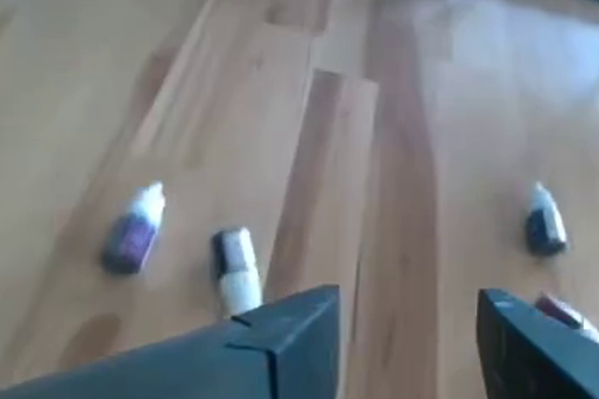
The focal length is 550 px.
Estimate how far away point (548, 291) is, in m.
0.308
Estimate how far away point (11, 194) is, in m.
0.264
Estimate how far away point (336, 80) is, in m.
0.378
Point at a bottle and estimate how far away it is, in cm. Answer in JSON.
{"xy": [128, 245], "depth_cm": 24.8}
